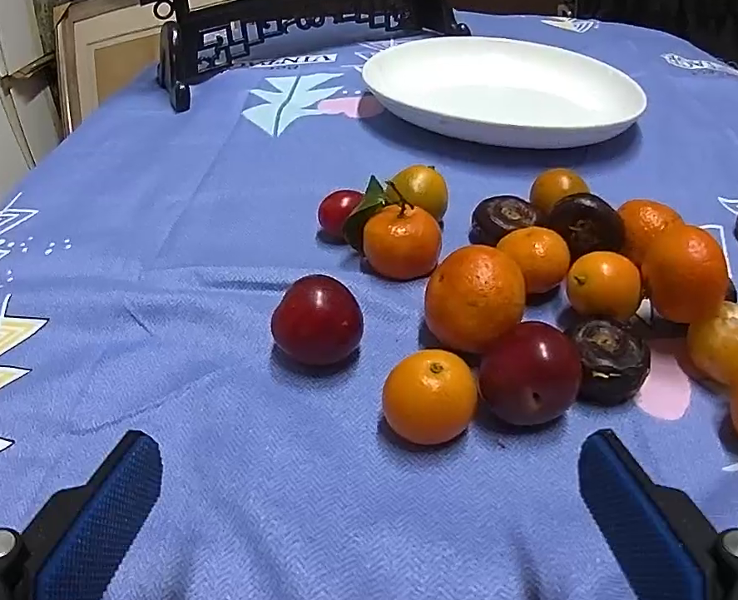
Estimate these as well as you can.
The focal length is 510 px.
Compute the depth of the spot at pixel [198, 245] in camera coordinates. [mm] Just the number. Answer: 303
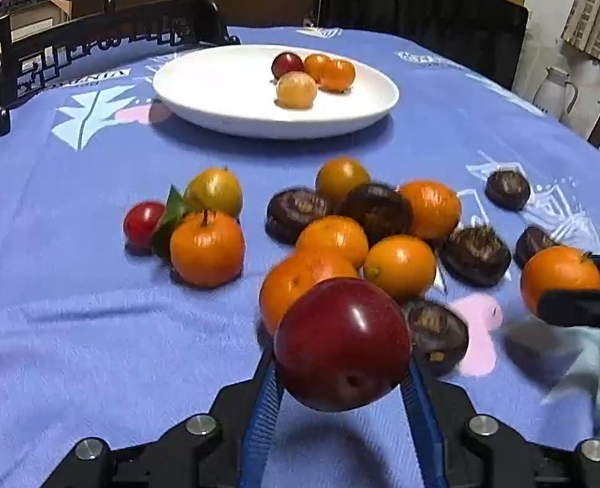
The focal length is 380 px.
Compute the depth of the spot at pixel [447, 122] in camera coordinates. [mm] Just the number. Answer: 412
